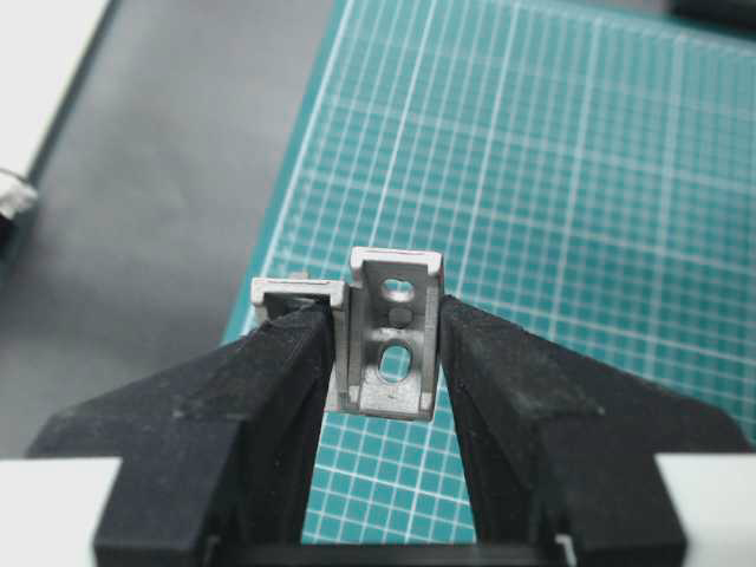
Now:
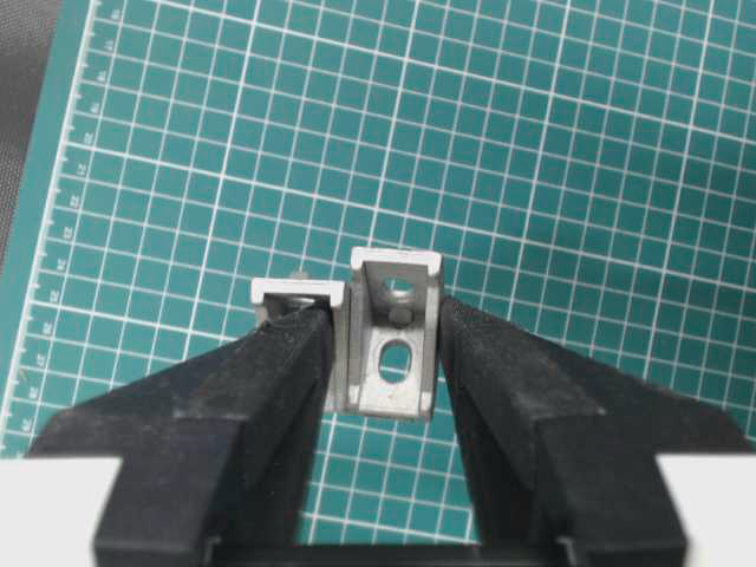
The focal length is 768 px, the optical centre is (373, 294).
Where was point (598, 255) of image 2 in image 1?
[604, 327]
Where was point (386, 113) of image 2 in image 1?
[462, 240]
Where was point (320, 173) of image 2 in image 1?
hidden
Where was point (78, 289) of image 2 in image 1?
hidden
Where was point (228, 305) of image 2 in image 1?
hidden
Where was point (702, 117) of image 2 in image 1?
[667, 244]
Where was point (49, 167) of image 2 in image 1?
[256, 266]
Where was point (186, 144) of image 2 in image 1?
[339, 255]
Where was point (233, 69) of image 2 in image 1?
[369, 213]
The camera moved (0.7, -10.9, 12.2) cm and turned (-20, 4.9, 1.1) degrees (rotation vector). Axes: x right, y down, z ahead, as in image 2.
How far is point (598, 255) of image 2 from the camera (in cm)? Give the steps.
Same point in image 1: (604, 327)
Lens distortion: small
Without the rotation = (604, 327) rotated by (20, -4.9, -1.1) degrees = (541, 49)
Disparity in y = 49 − 255 = -206 px
Pixels from centre = 49 − 294 = -245 px
Depth = (focal length × move down − pixels from centre × move ahead) / disparity = (768 × (-10.9) − (-245) × 12.2) / (-206) = (-8371.2 − (-2989)) / (-206) = -5382.2 / (-206) = 26.1 cm
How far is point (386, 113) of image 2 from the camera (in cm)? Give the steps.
Same point in image 1: (462, 240)
Lens distortion: small
Without the rotation = (462, 240) rotated by (20, -4.9, -1.1) degrees = (396, -48)
Disparity in y = -48 − 113 = -161 px
Pixels from centre = -48 − 294 = -342 px
Depth = (focal length × move down − pixels from centre × move ahead) / disparity = (768 × (-10.9) − (-342) × 12.2) / (-161) = (-8371.2 − (-4172.4)) / (-161) = -4198.8 / (-161) = 26.1 cm
